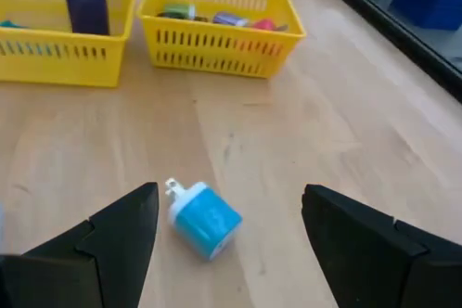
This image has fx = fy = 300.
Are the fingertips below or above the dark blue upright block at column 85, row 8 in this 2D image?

Below.

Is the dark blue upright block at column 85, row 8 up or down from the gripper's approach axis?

Up.

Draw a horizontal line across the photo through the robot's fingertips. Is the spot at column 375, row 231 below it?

Yes.

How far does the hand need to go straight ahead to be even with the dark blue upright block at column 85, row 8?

Approx. 0.187 m.

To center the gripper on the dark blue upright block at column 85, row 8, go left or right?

Left.

